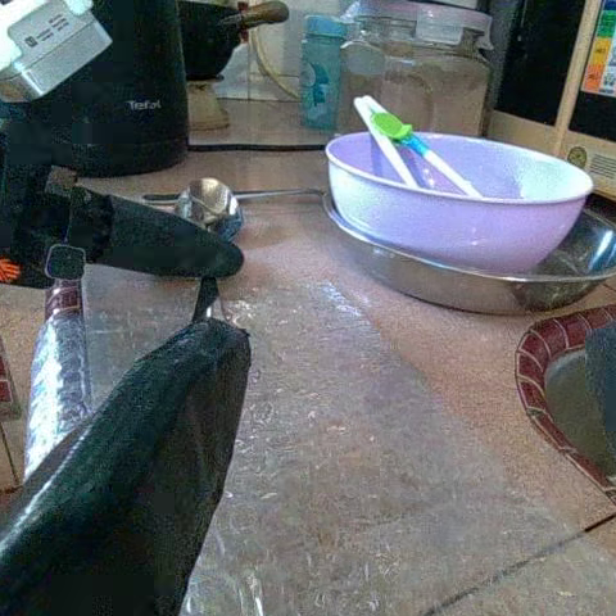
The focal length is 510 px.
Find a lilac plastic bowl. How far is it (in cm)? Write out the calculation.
Position in the image: (503, 231)
Opposite edges: (329, 172), (571, 224)
Apparent span = sqrt((571 - 329)^2 + (224 - 172)^2) = 248 px
Actual span ≈ 12.4 cm
Depth = focal length * actual span / apparent span = 510 * 12.4 / 248 = 25.5 cm
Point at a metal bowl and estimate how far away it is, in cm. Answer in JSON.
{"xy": [594, 253], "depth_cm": 31.3}
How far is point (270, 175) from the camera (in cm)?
45.8
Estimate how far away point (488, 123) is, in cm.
53.2
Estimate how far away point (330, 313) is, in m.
0.25
